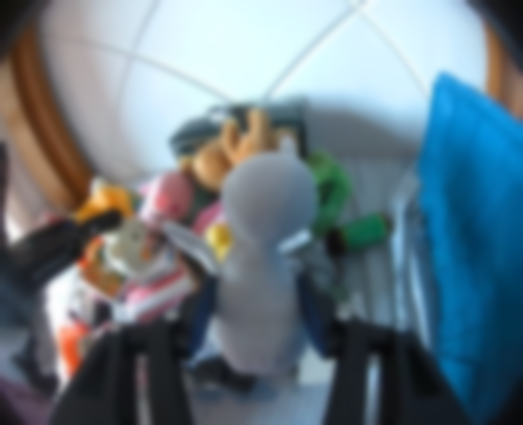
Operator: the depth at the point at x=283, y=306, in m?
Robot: 0.09 m
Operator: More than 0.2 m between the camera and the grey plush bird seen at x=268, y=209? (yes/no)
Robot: no
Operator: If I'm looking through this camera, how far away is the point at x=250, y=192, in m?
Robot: 0.10 m
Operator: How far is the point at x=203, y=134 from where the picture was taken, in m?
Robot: 0.36 m
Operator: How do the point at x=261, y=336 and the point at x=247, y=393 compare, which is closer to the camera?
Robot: the point at x=261, y=336
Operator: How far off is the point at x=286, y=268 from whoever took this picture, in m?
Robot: 0.10 m
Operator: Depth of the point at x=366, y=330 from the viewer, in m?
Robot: 0.06 m
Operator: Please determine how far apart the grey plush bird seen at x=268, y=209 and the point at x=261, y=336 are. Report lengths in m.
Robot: 0.06 m
